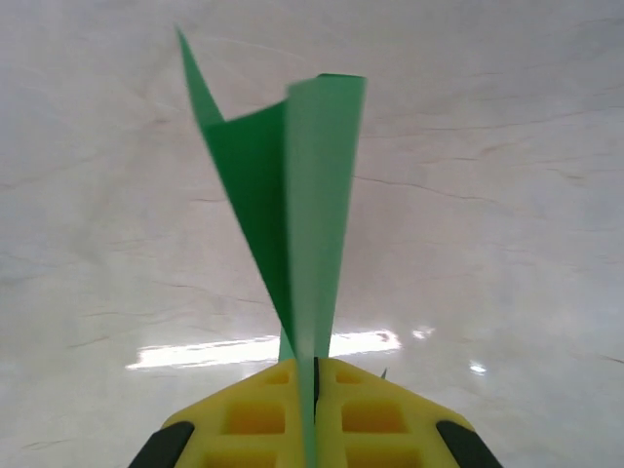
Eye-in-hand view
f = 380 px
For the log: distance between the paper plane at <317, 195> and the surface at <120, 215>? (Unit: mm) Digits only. 112
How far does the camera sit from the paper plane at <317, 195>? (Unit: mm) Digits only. 211
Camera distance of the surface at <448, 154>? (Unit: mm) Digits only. 204
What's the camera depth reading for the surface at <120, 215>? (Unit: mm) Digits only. 215
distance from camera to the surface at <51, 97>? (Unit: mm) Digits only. 205
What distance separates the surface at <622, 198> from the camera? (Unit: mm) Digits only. 205
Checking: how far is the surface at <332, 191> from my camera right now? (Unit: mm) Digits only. 210
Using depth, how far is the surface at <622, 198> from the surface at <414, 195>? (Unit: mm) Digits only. 112
